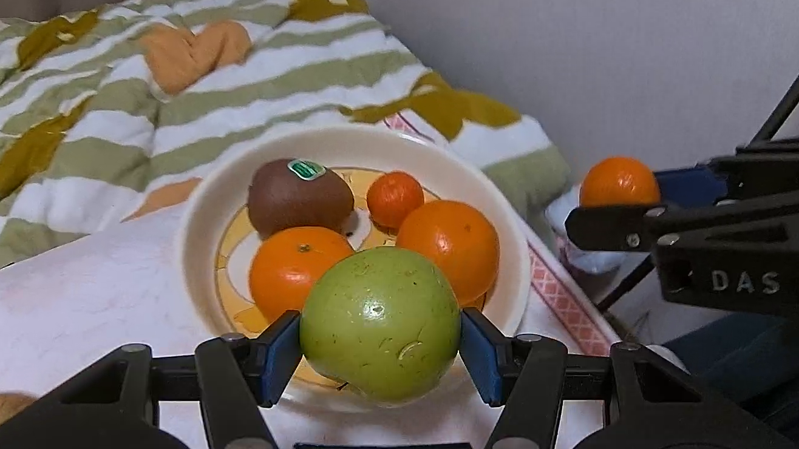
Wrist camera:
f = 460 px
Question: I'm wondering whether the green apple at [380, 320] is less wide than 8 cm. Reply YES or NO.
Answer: YES

